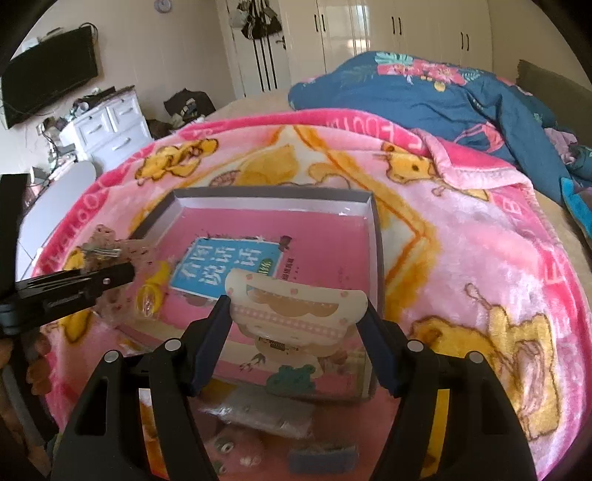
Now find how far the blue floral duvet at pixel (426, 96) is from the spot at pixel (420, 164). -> It's about 18 cm.
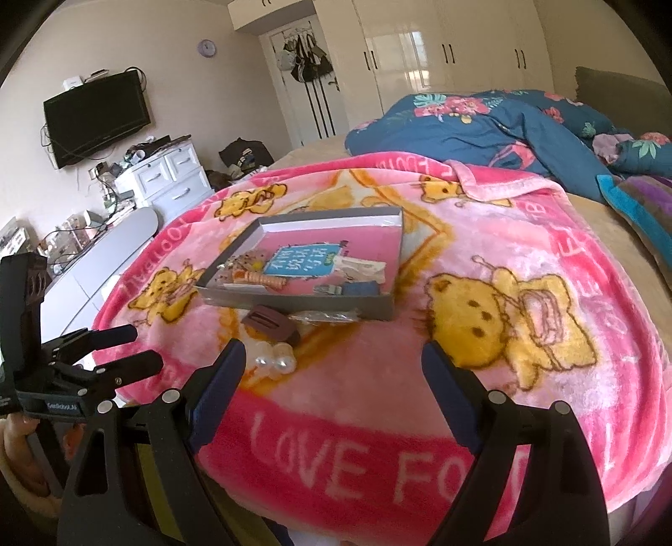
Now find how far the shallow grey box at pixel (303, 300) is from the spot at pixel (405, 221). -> It's about 26 cm.
